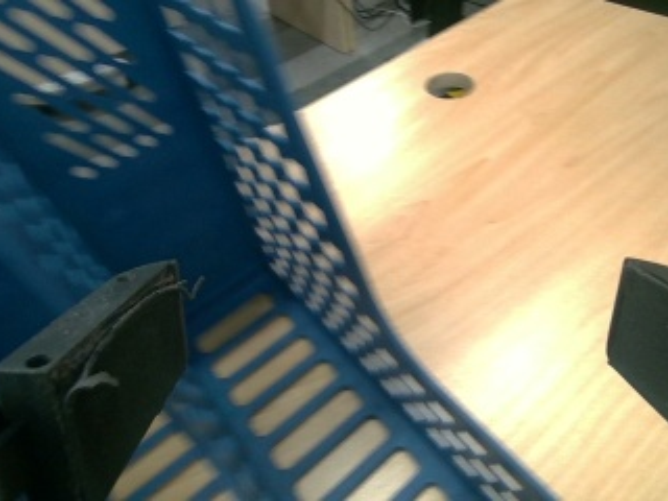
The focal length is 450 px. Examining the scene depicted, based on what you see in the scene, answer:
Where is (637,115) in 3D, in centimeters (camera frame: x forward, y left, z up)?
(39.2, -27.0, 12.0)

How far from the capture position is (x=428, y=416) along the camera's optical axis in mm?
215

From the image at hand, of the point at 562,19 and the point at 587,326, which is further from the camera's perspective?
the point at 562,19

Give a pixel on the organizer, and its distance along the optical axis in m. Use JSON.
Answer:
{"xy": [113, 157], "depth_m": 0.222}

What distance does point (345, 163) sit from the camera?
408 millimetres

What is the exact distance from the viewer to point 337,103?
47.0 centimetres

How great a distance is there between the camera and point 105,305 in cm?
7.2

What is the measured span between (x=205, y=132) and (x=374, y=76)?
0.308m

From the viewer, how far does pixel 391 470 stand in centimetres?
24.4

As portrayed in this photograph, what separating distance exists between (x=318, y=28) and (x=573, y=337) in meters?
1.804

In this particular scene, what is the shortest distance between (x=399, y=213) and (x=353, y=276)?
187mm

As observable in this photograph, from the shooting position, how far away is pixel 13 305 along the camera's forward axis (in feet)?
0.749

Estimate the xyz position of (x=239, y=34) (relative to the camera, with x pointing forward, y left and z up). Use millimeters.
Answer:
(140, 29, 67)

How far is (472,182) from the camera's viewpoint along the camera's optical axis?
0.370 meters

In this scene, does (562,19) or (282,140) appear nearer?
(282,140)

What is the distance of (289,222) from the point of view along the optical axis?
21.4cm

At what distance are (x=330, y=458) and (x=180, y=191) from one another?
170 mm

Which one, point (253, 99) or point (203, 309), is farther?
point (203, 309)
